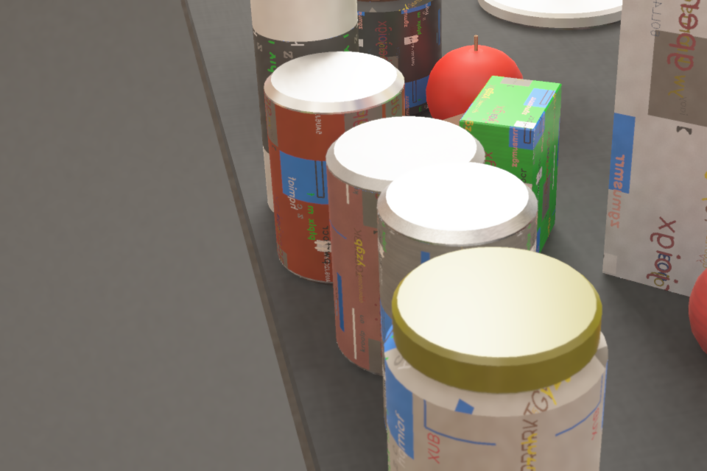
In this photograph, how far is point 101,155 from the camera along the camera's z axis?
8.936 feet

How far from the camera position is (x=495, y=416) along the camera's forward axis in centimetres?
39.8

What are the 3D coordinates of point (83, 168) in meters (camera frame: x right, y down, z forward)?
(-0.583, -0.144, 2.672)

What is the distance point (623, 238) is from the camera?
0.66 metres

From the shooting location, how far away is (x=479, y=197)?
505 mm

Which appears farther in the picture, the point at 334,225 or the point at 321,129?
the point at 321,129

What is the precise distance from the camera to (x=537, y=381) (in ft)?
1.30

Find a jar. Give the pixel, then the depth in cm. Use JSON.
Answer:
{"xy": [495, 365], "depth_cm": 39.1}

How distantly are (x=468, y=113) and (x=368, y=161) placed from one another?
0.349 feet

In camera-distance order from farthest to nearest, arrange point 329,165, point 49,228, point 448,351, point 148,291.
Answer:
point 49,228 > point 148,291 > point 329,165 > point 448,351

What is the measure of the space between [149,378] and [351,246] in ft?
4.92

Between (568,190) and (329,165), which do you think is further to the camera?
(568,190)

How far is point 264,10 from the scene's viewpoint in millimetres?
678

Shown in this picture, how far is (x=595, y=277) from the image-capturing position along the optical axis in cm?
67.3

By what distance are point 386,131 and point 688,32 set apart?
150 mm

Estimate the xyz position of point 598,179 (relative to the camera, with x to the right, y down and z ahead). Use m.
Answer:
(0.152, -0.035, 0.768)

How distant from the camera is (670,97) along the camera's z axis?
0.61m

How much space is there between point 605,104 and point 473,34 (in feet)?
0.53
